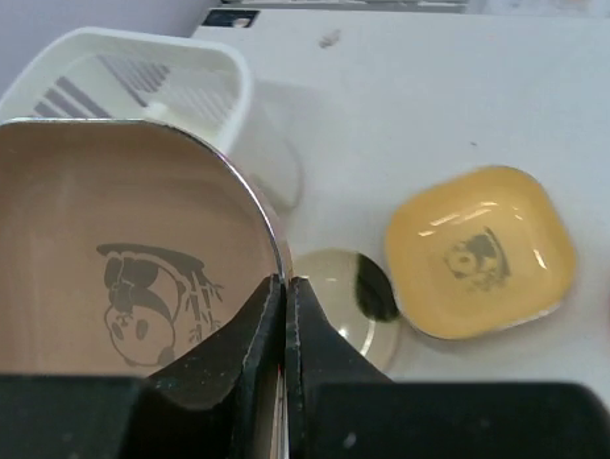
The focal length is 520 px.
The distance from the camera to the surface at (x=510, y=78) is 0.524 m.
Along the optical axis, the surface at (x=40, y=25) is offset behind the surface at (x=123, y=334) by 0.481 m.
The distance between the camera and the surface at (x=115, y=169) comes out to 0.184 m.
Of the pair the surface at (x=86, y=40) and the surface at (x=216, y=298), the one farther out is the surface at (x=86, y=40).
